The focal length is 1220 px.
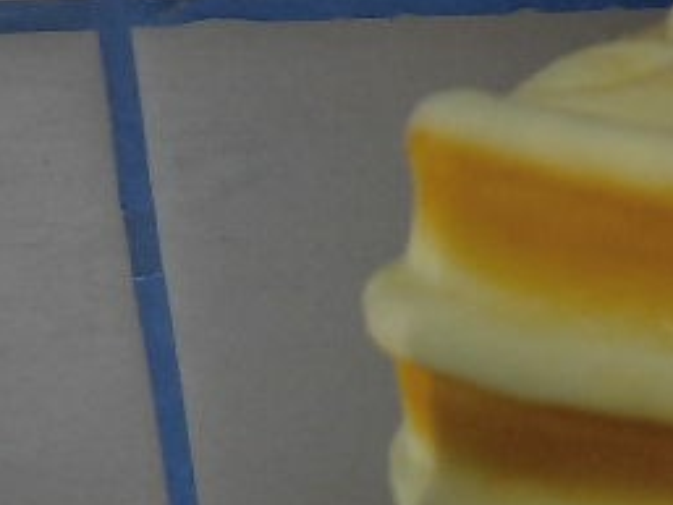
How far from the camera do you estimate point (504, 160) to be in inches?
4.51

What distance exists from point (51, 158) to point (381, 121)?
10.2 centimetres

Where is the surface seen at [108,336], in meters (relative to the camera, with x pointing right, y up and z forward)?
(-0.072, -0.026, 0.409)

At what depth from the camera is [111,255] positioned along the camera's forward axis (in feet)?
1.304

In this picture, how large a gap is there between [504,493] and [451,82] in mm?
251

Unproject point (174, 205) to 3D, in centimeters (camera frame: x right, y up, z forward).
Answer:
(-4.9, 1.5, 38.7)

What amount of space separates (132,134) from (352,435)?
0.393 ft

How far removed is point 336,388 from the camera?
0.402 m

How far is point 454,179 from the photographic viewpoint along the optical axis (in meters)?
0.118

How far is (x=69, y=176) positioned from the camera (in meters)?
0.390

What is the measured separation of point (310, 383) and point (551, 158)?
29.6 cm

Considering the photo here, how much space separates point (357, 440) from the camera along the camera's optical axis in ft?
1.338

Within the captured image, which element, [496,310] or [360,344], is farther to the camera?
[360,344]

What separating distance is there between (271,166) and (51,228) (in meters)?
0.074

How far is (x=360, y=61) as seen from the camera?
36.0cm

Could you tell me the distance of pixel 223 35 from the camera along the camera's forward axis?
36.4 centimetres

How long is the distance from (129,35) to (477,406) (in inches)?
10.78

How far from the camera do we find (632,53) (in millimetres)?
125

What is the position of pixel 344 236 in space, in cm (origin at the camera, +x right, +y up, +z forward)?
(0.3, 0.5, 38.1)
